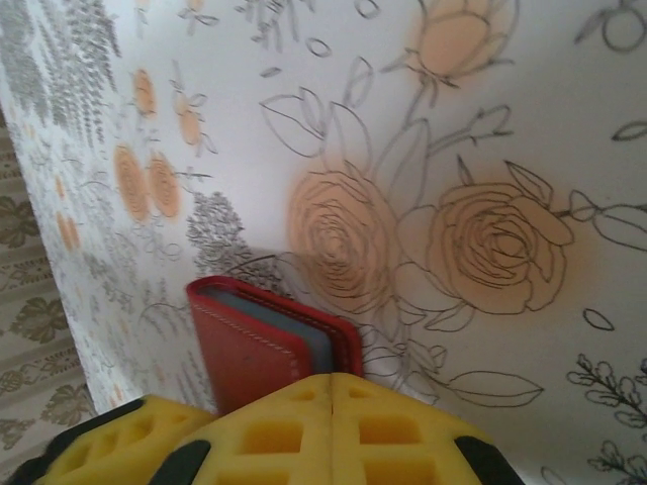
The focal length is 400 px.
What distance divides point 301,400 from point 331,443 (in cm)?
1.6

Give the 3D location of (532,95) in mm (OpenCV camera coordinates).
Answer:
(33, -23, 63)

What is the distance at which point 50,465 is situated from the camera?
0.133m

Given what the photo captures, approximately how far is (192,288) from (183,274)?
0.149ft

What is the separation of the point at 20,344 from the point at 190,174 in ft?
1.820

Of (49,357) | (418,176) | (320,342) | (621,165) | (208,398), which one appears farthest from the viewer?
(49,357)

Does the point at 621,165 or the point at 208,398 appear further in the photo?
the point at 208,398

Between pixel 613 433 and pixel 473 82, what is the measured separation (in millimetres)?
66

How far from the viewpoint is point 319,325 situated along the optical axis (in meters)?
0.111

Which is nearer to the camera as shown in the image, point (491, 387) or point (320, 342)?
point (491, 387)

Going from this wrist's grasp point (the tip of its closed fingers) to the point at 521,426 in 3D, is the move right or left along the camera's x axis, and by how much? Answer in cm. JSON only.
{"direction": "right", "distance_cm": 3.9}

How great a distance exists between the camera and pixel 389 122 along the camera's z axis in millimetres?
83

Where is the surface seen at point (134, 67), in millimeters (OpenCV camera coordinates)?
(-80, -73, 164)

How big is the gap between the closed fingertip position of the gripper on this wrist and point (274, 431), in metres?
0.025

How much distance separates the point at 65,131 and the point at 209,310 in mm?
223

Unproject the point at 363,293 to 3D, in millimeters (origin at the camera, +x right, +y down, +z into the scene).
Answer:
(10, 13, 102)

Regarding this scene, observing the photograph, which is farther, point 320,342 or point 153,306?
point 153,306

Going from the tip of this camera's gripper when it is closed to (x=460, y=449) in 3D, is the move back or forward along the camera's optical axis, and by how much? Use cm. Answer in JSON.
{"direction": "back", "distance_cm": 3.4}

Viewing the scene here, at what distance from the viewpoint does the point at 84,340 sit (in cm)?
44.9

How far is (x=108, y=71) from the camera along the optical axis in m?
0.185

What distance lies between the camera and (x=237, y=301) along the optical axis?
13.3 centimetres

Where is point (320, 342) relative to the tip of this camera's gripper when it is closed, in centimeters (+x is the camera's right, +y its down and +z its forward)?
(-0.3, -0.9, 1.2)

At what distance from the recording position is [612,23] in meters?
0.053

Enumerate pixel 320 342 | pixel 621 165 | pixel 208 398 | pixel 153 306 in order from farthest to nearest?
pixel 153 306 → pixel 208 398 → pixel 320 342 → pixel 621 165

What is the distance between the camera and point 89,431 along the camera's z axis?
14.2 cm

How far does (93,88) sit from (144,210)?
0.072 metres

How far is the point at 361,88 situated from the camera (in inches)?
3.38
